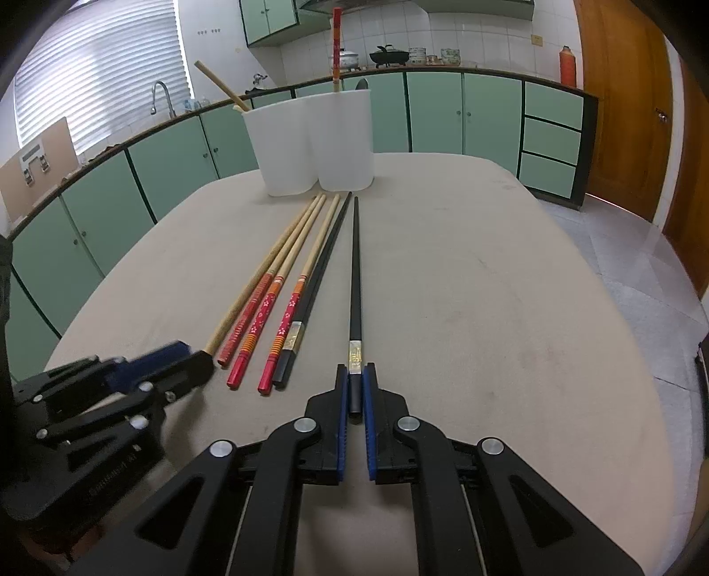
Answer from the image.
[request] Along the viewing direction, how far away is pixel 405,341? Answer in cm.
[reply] 14.2 centimeters
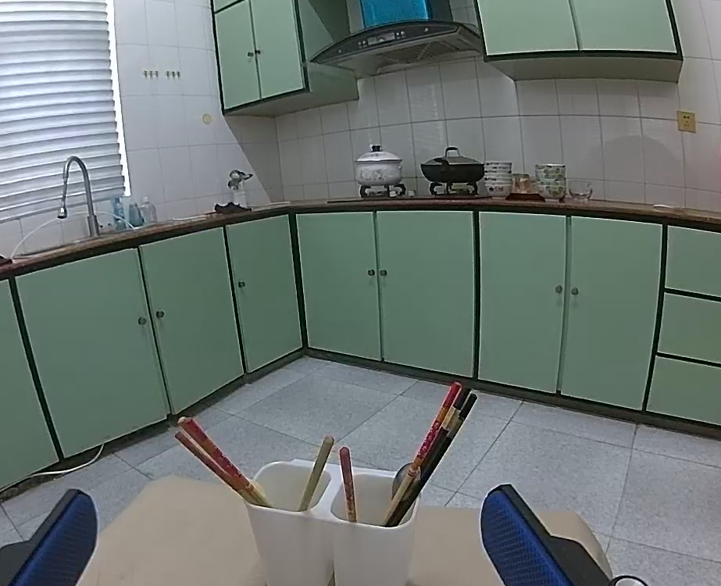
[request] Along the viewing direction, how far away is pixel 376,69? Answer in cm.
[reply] 243.0 centimeters
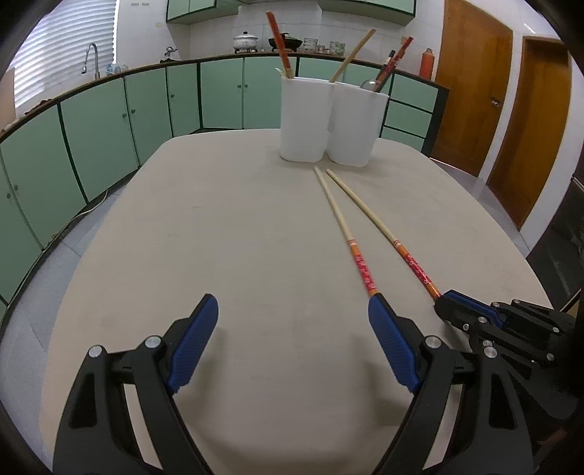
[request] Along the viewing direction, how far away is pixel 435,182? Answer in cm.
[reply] 32.4 centimeters
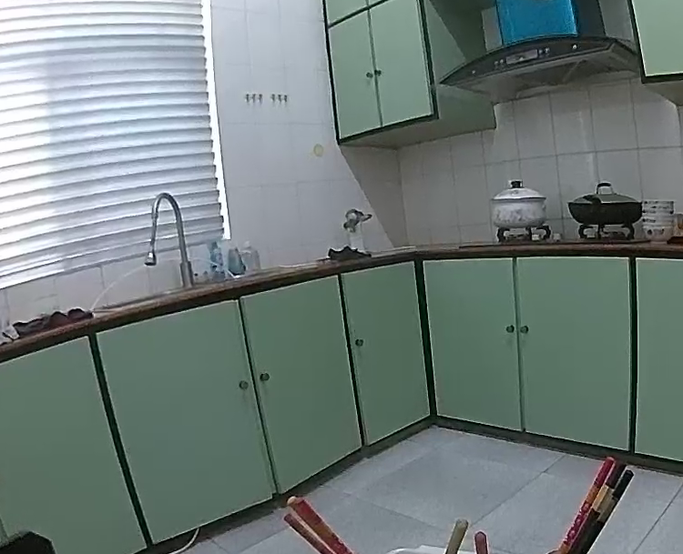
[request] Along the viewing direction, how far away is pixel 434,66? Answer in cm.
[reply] 235.0 centimeters
